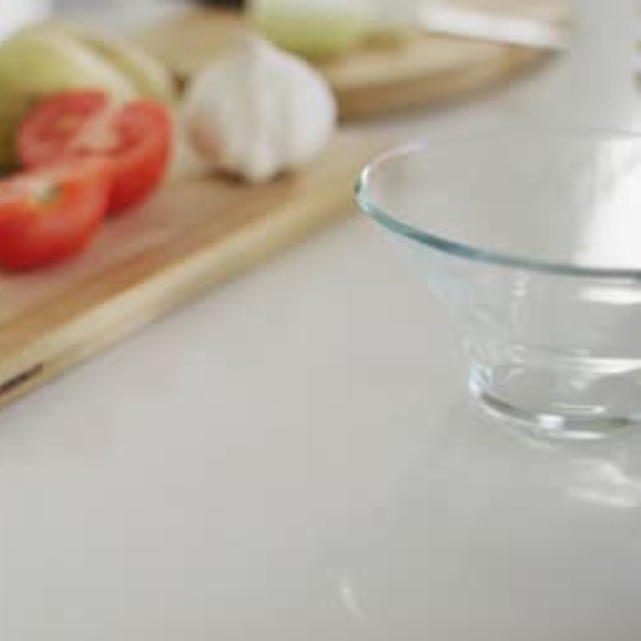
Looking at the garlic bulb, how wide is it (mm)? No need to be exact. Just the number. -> 61
